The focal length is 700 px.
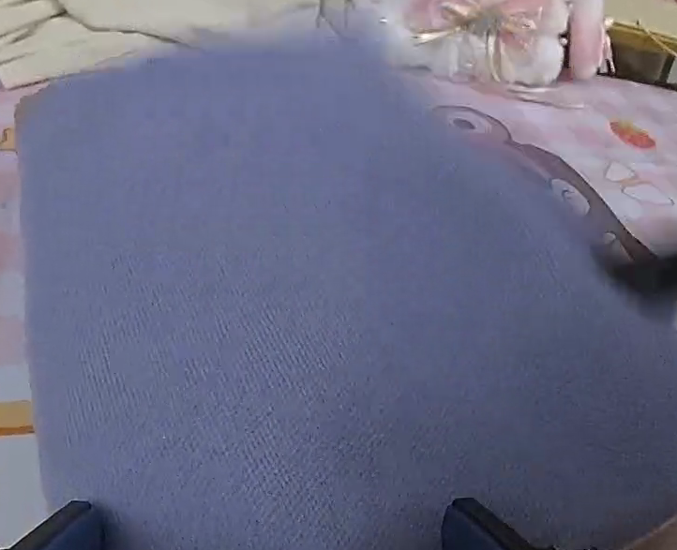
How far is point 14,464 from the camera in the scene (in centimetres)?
19.9

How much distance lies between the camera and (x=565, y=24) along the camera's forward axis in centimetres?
48.6

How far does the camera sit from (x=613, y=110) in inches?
20.46

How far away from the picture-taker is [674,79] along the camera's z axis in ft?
1.998

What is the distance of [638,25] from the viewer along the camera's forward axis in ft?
1.940

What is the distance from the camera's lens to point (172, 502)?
130mm

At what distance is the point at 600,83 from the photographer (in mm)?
559

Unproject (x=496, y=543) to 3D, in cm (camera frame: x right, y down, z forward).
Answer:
(2.7, 4.3, 10.7)

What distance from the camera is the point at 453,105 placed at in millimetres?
457

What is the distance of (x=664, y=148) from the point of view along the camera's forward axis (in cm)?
48.6
